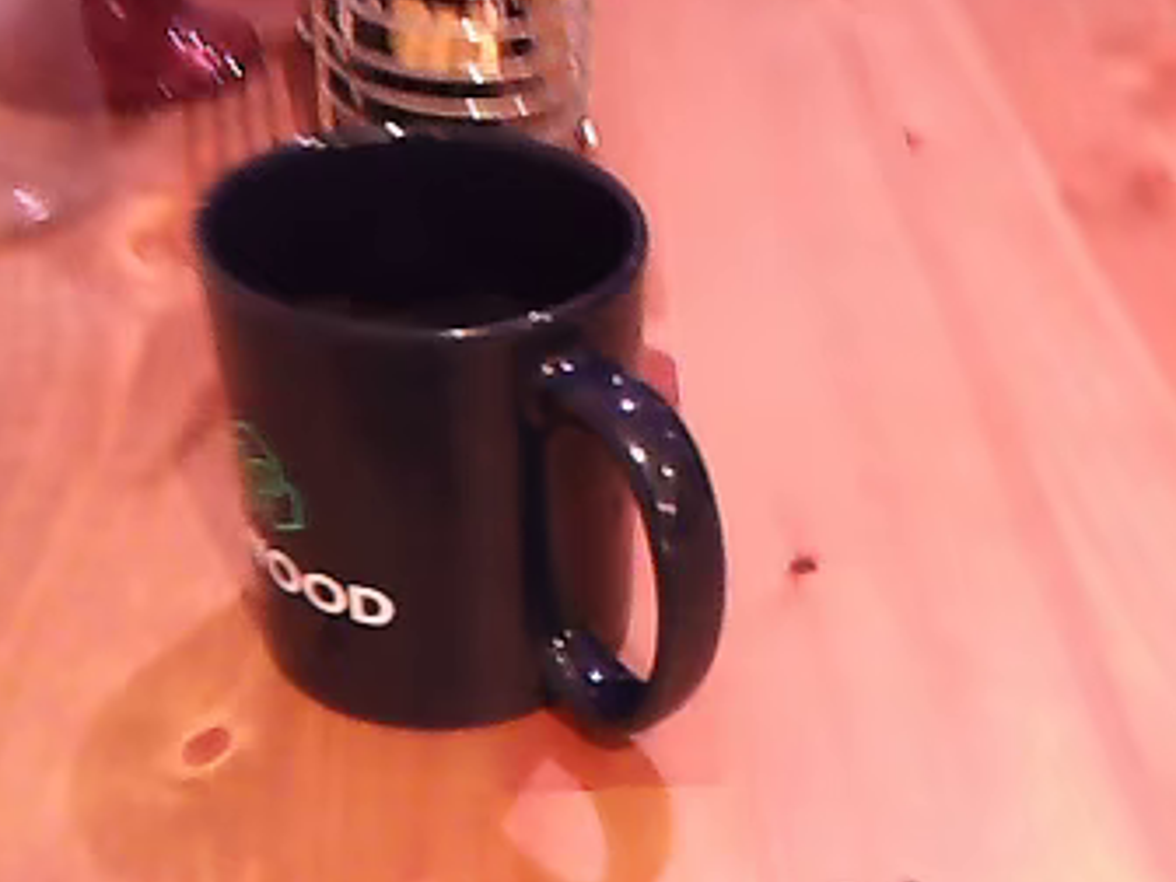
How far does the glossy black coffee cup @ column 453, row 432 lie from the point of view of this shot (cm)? That's 28.2 centimetres.
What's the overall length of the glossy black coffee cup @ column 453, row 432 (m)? Around 0.122 metres long.
